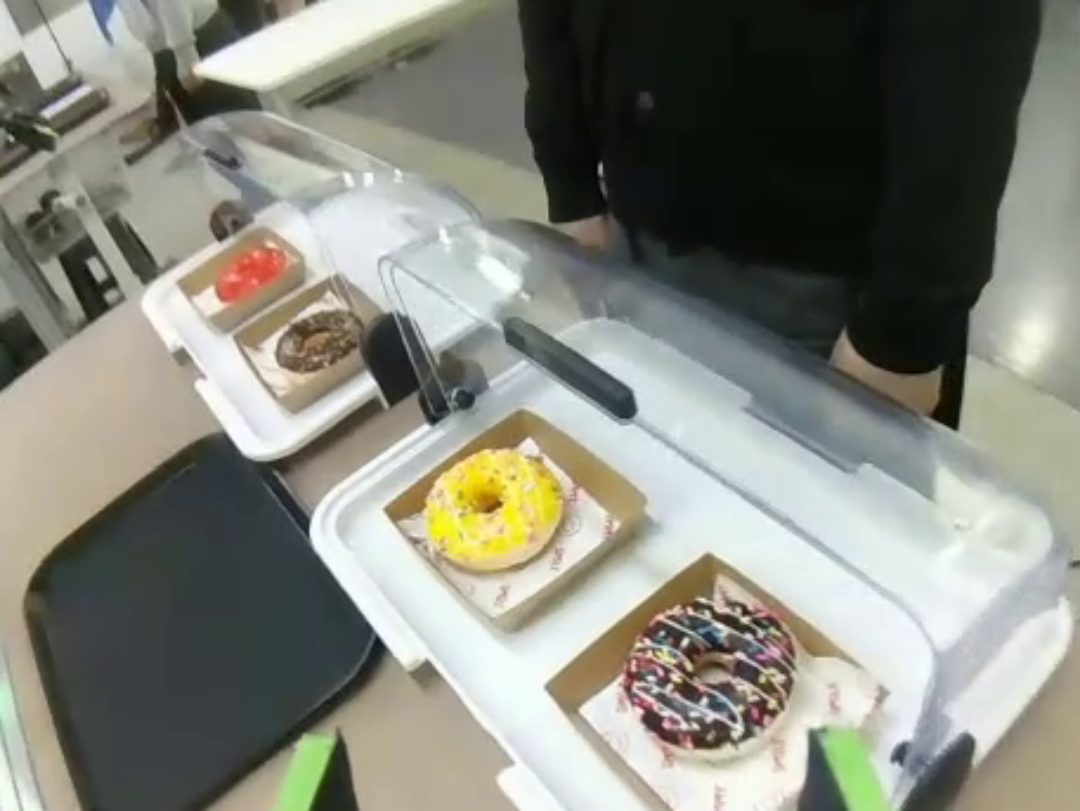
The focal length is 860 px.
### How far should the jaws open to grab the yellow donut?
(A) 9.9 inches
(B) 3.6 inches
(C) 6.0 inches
(B)

